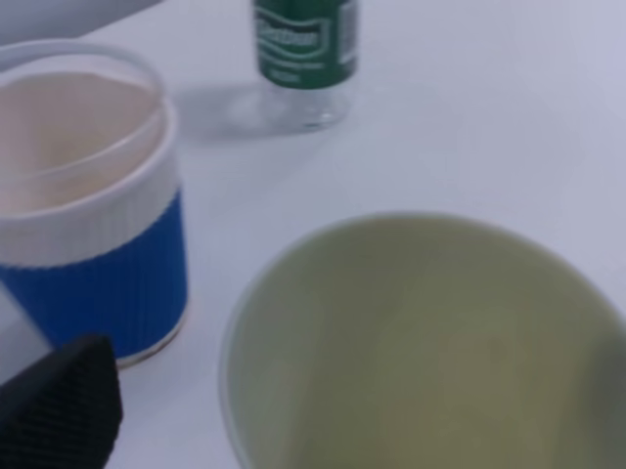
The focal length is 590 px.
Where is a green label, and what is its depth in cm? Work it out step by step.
Position in the image: (305, 36)
Edge pixels: (257, 44), (355, 44)
Apparent size = 355 - 257 = 98 px
Actual size ≈ 6.1 cm
Distance from the camera = focal length × actual size / apparent size = 590 × 6.1 / 98 = 36.7 cm
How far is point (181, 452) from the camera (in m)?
0.259
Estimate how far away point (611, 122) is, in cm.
39.3
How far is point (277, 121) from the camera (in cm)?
39.5
